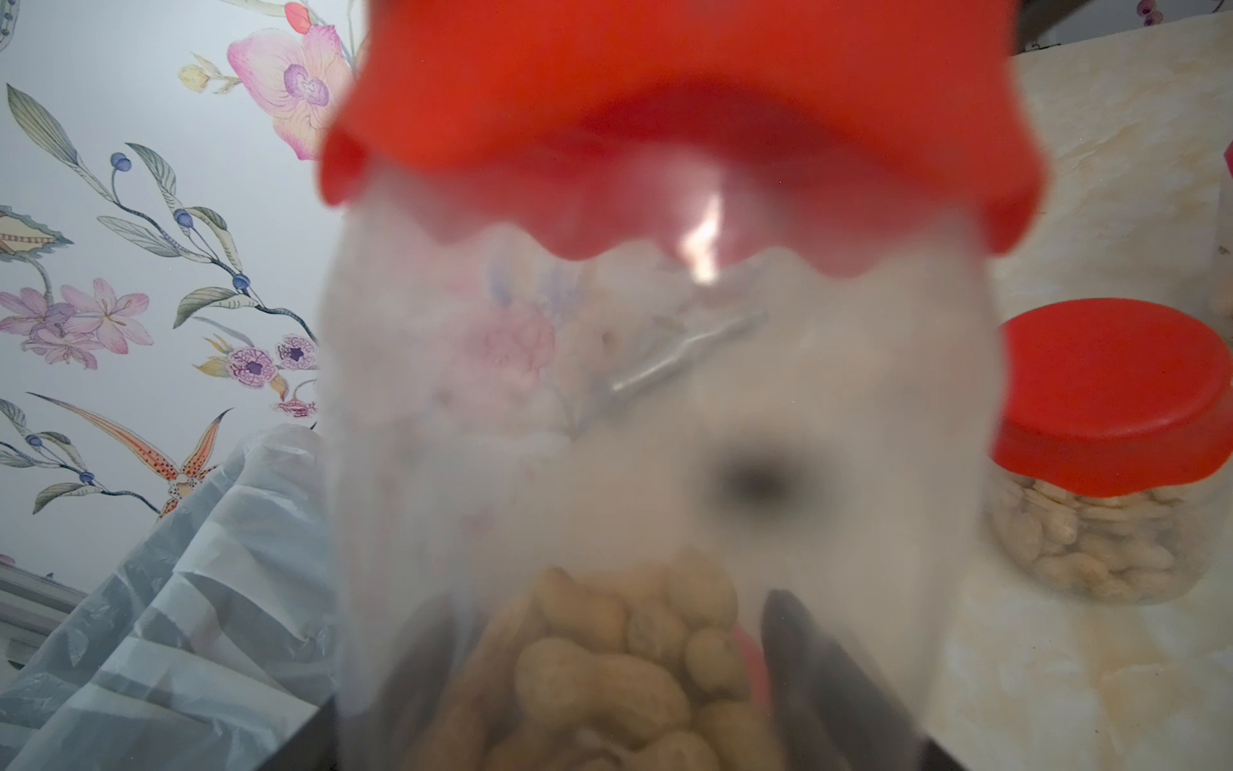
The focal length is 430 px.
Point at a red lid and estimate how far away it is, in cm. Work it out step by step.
Pixel: (1119, 408)
Endpoints: (1113, 298), (1113, 495)
Size in pixels = 495 - 298 = 197 px
True size: about 6.9 cm
Depth = focal length * true size / size in pixels = 430 * 6.9 / 197 = 15.1 cm
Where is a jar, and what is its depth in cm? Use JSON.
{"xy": [1111, 477], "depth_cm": 14.1}
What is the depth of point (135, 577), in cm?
30.0
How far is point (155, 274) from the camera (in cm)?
36.7
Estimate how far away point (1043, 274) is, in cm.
32.5
